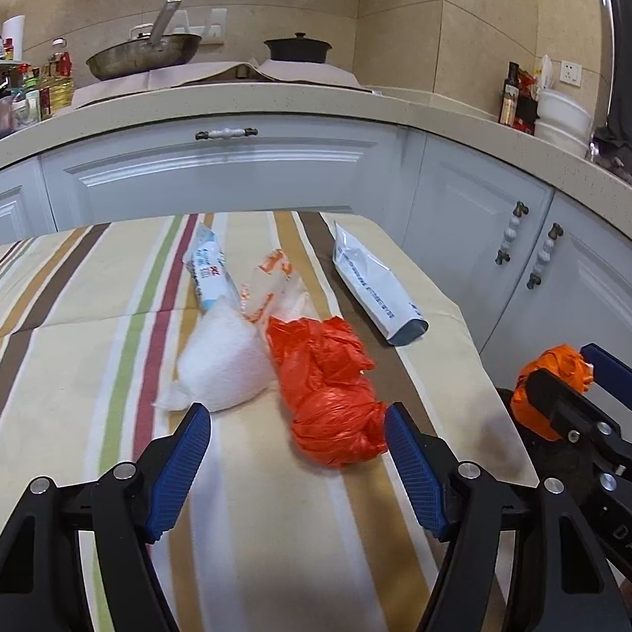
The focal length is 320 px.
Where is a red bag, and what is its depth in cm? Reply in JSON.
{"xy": [321, 360], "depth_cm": 14.0}
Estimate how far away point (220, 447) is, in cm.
15.0
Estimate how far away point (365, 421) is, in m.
0.132
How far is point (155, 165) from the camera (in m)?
0.499
